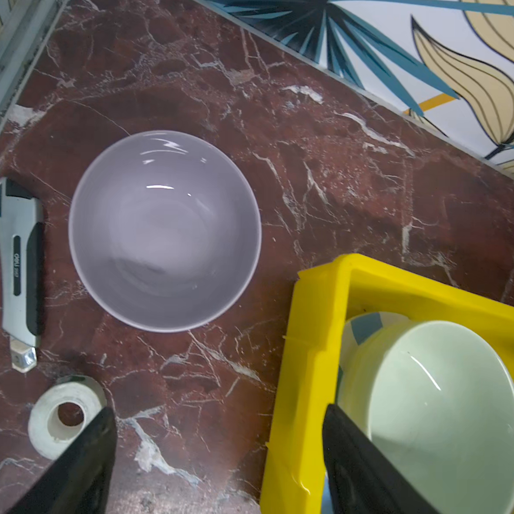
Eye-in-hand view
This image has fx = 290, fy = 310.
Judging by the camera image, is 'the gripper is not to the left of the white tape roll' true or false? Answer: true
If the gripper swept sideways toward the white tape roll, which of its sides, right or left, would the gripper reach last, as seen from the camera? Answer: left
